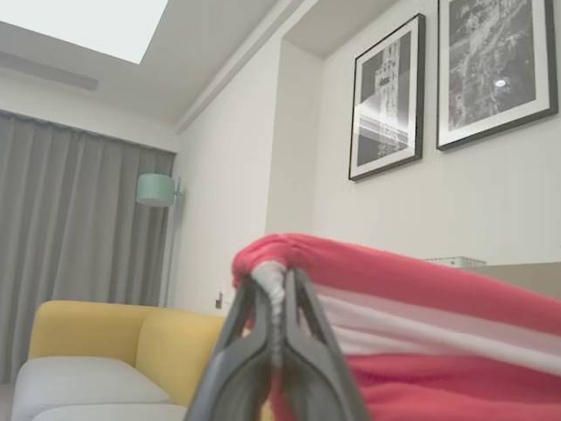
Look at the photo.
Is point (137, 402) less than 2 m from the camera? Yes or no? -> yes
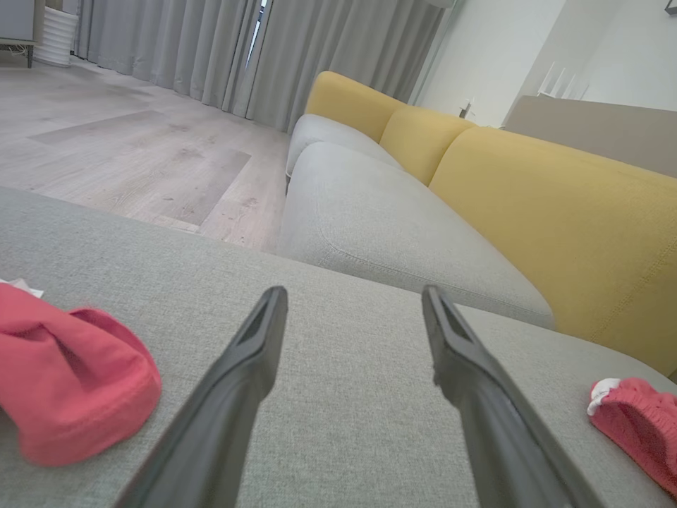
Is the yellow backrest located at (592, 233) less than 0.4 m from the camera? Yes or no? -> no
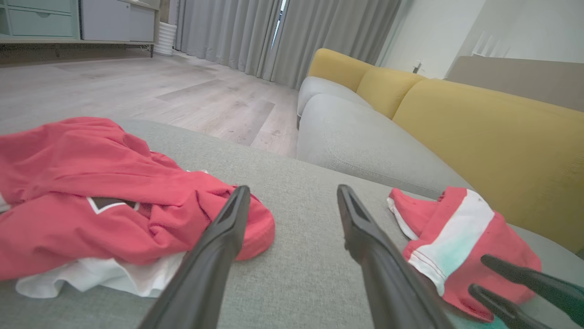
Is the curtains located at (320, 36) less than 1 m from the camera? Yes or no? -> no
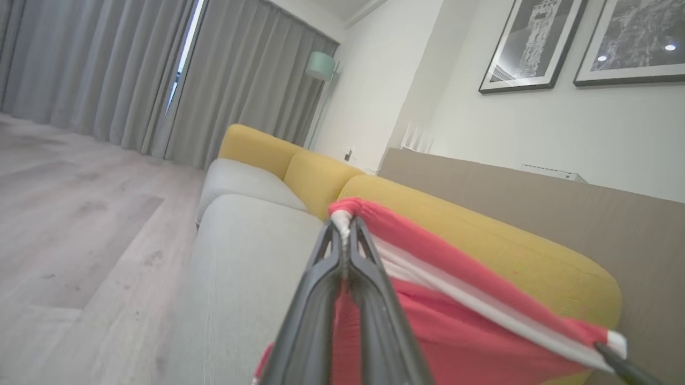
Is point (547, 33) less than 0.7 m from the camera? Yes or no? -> no
